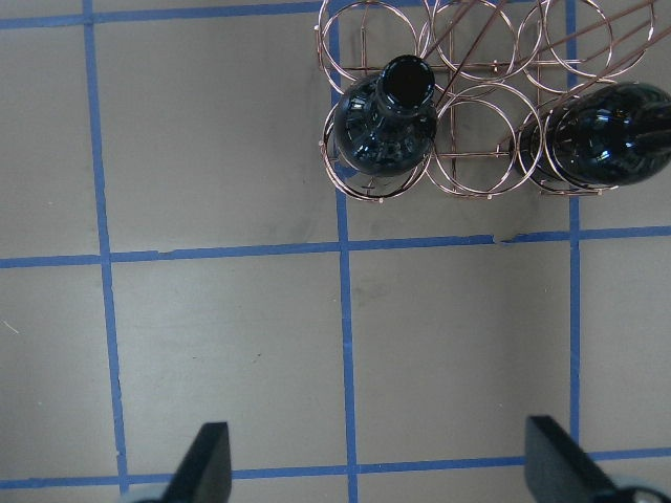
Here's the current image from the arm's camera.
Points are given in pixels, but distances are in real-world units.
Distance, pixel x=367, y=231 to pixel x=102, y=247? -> Straight-line distance, pixel x=367, y=231 to pixel x=102, y=247: 272 mm.
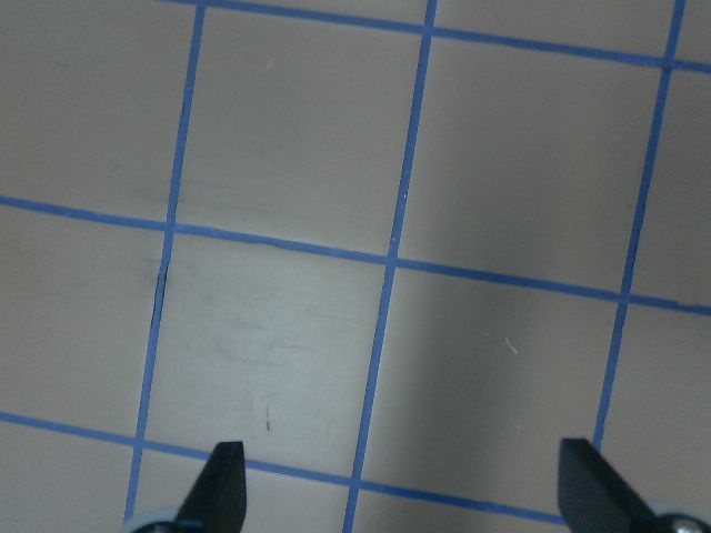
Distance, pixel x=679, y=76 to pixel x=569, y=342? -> Straight-line distance, pixel x=679, y=76 to pixel x=569, y=342: 291 mm.
